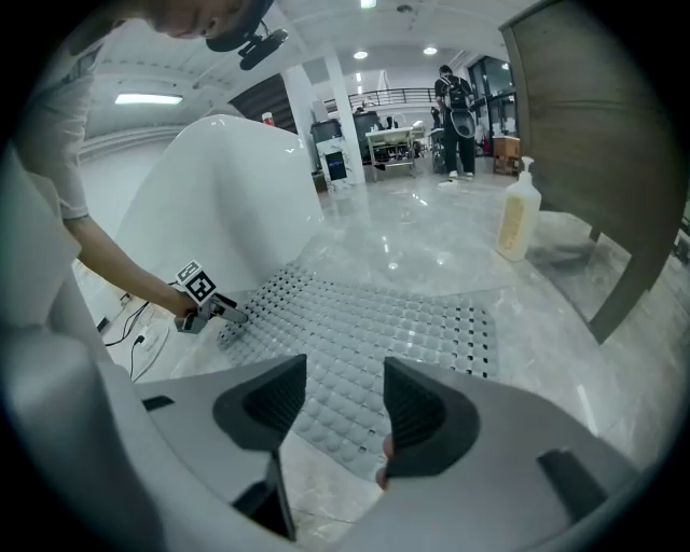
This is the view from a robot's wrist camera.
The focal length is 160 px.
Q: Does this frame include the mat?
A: yes
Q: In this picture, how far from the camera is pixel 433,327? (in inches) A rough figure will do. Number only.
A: 12
